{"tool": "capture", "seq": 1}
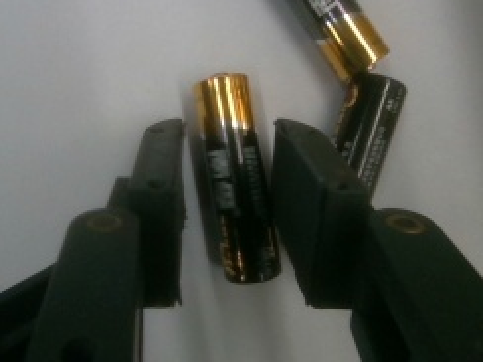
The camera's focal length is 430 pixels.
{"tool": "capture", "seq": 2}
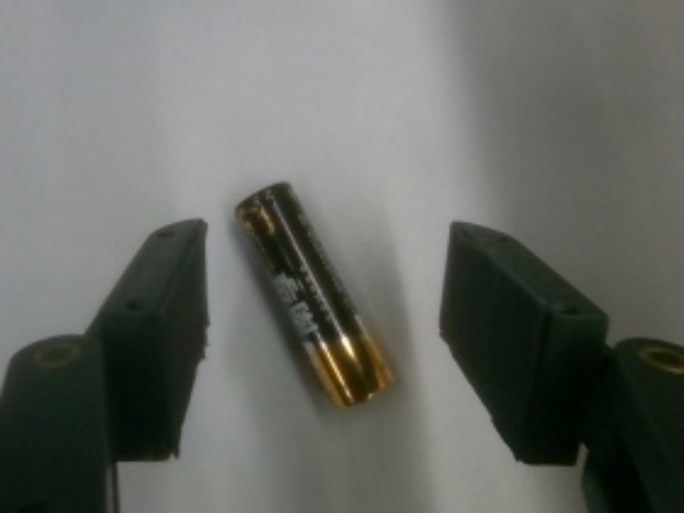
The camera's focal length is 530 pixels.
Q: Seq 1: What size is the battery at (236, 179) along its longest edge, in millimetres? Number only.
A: 50
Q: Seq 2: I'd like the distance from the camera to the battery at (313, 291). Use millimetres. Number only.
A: 109
